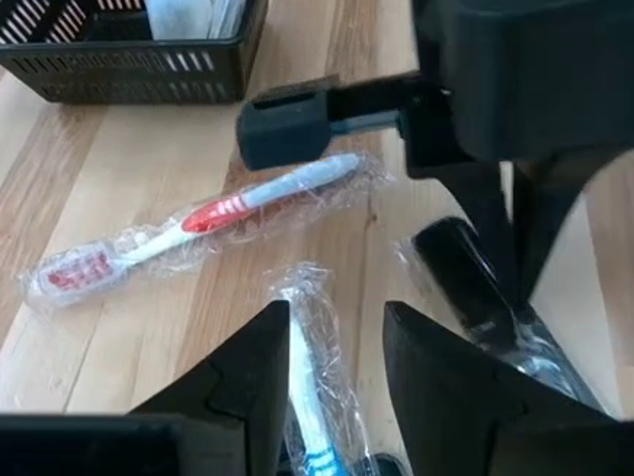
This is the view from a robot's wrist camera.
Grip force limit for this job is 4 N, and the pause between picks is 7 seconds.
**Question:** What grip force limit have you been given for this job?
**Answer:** 4 N

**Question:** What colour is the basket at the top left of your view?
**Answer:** The basket is black.

**Question:** Camera distance of the surface at column 560, row 18?
**Answer:** 3.3 inches.

**Question:** What's the distance to the black basket seen at column 124, row 48 from the camera position?
**Answer:** 9.1 inches.

**Question:** At what distance from the camera does the surface at column 544, row 120 appear?
**Answer:** 3.8 inches.

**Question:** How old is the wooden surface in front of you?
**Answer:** I can't tell its age from a photo.

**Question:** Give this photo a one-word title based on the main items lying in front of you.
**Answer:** Toothbrushes

